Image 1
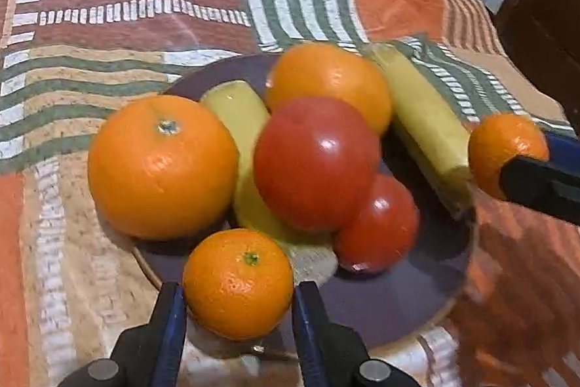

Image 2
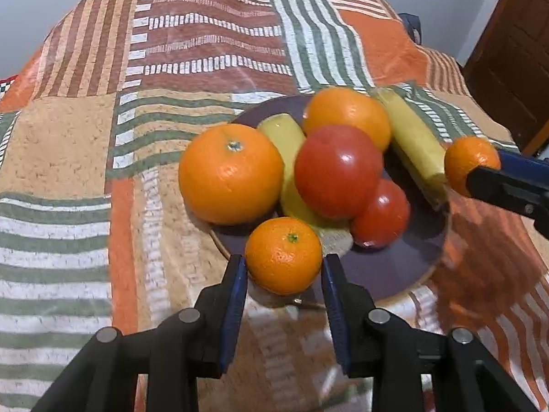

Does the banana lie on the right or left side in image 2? Right
